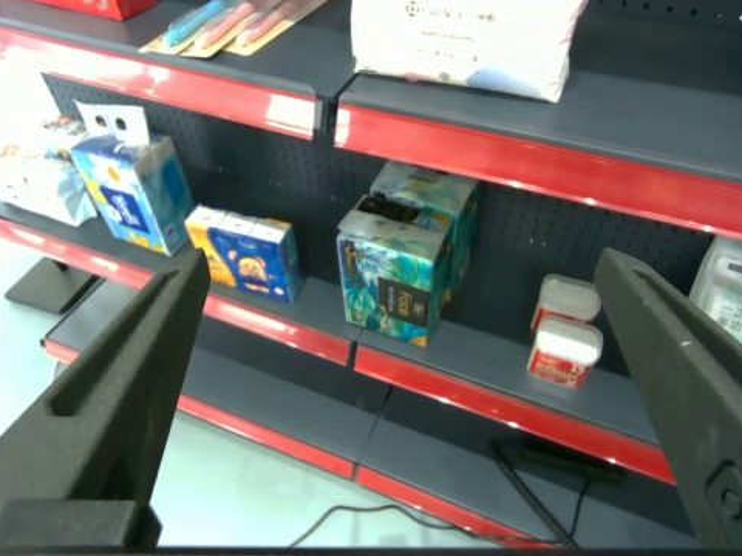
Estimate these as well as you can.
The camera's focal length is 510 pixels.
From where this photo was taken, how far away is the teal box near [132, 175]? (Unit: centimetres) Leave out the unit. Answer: 73.2
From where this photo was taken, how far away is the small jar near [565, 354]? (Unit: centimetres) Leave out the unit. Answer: 65.9
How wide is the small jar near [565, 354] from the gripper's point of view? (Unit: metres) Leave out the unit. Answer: 0.080
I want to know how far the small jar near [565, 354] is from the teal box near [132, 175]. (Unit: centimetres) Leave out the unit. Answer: 64.6
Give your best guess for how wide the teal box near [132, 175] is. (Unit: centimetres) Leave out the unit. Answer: 14.7
